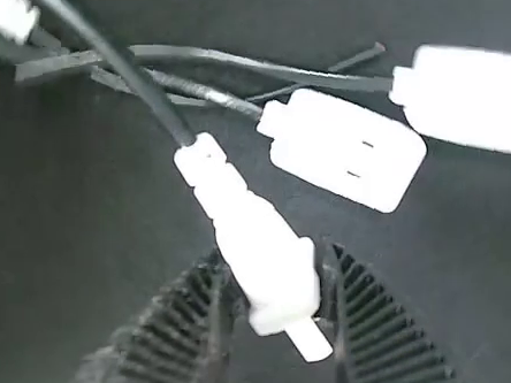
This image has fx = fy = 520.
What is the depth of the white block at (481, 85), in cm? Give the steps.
True size ≈ 3.4 cm
Endpoints: (472, 146), (487, 51)
Apparent size = √((487 - 472)² + (146 - 51)²) = 96 px
Depth = focal length × true size / apparent size = 520 × 3.4 / 96 = 18.4 cm
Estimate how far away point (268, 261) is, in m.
0.118
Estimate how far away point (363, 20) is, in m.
0.185
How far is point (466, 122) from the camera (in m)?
0.182
